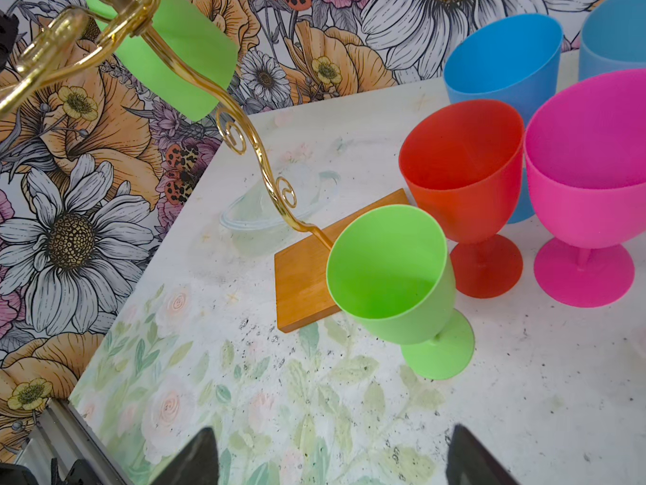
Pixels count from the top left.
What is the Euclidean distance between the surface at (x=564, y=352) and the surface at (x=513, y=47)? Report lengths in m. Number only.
0.251

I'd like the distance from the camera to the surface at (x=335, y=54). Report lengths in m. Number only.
0.620

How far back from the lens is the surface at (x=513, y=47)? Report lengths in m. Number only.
0.278

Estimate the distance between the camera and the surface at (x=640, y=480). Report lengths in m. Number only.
0.211

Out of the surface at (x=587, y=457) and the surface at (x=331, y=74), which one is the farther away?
surface at (x=331, y=74)

